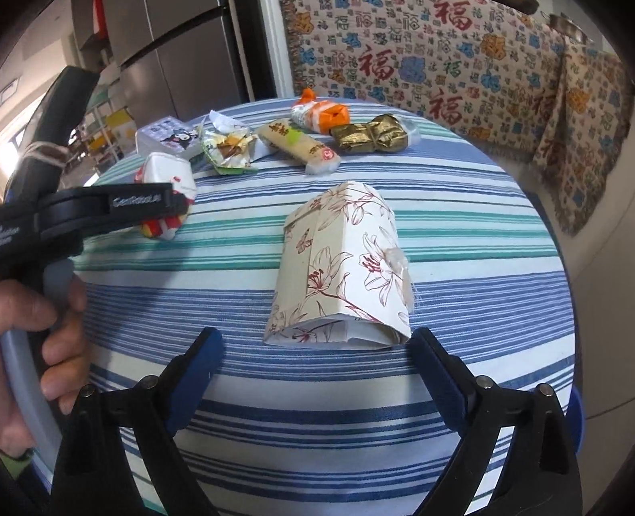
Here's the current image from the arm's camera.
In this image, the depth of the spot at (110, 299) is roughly 0.141 m.
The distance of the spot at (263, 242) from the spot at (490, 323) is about 0.153 m.
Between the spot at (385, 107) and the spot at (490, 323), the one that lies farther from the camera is the spot at (385, 107).
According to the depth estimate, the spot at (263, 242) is 0.164 m from the camera.
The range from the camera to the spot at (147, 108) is 0.924 m.
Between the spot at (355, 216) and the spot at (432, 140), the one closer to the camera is the spot at (355, 216).
